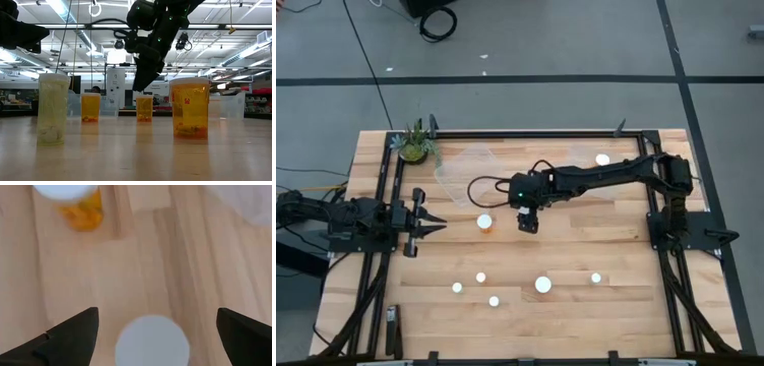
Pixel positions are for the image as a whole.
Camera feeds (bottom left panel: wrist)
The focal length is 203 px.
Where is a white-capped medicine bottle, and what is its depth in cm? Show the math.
Pixel: (152, 351)
Endpoints: (115, 353), (189, 353)
Size in pixels = 189 − 115 = 74 px
Real size ≈ 4.5 cm
Distance = focal length × real size ÷ size in pixels = 203 × 4.5 ÷ 74 = 12.3 cm
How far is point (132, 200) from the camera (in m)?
0.204
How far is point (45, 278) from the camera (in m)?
0.188
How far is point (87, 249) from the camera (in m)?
0.194
